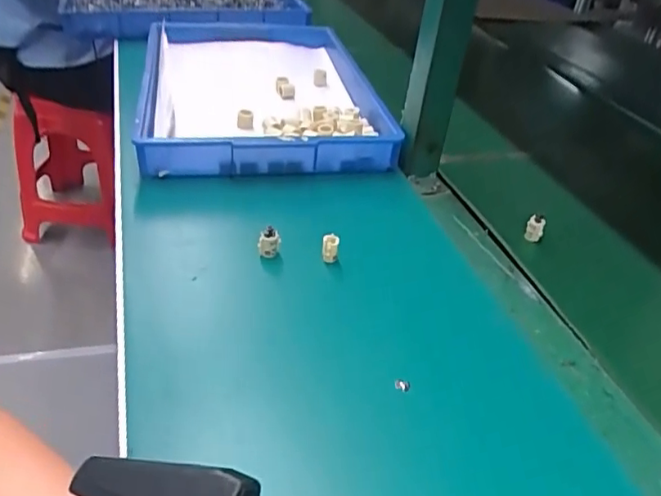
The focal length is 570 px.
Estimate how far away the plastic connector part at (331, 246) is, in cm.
51.2
